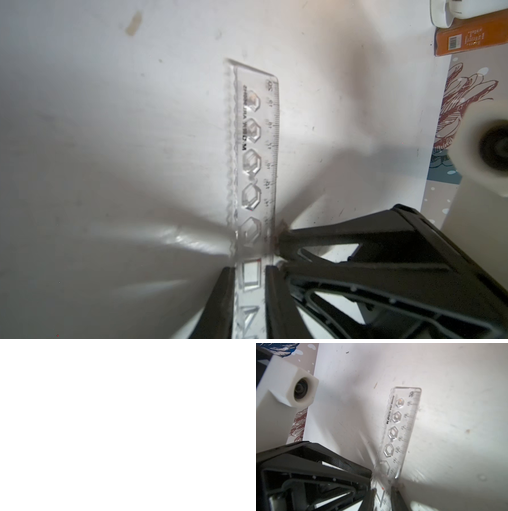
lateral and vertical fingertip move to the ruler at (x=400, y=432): right 0.7 inches, then up 1.8 inches
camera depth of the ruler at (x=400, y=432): 3.8 inches
